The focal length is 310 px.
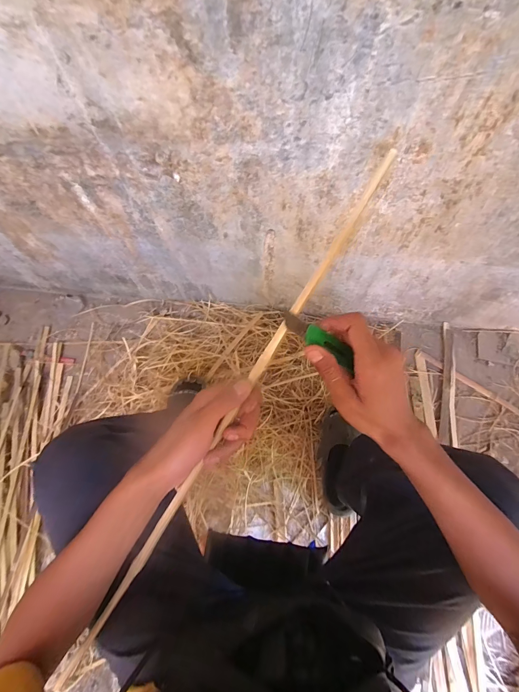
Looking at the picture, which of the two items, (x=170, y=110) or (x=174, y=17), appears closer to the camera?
(x=174, y=17)

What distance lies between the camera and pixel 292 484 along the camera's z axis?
2.889ft

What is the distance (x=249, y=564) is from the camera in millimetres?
624

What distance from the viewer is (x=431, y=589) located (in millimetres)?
396

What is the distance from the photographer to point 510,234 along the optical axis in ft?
2.117

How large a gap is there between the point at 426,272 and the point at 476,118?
0.382 meters

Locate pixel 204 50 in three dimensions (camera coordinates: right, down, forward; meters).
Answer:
(-0.075, -0.408, 0.424)

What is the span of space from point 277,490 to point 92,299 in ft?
2.966

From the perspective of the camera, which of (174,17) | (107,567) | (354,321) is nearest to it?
(354,321)

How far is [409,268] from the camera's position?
2.590 feet

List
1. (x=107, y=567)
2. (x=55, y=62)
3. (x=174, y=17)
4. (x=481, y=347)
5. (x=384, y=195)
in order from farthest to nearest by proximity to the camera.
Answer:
1. (x=481, y=347)
2. (x=384, y=195)
3. (x=55, y=62)
4. (x=174, y=17)
5. (x=107, y=567)

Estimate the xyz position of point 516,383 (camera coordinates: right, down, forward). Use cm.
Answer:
(76.9, 11.0, 93.6)

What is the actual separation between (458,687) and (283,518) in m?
0.495

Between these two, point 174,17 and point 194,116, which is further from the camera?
point 194,116

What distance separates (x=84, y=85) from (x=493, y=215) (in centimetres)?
75.9

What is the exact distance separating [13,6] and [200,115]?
0.259m

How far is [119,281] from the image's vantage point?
1.043 meters

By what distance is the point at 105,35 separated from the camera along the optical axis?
42.1 cm

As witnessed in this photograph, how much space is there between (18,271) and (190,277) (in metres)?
0.603

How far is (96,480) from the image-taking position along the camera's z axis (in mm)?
434

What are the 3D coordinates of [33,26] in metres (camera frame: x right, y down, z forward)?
(-0.309, -0.439, 0.422)

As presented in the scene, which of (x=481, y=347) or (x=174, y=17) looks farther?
(x=481, y=347)

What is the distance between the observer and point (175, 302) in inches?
42.69
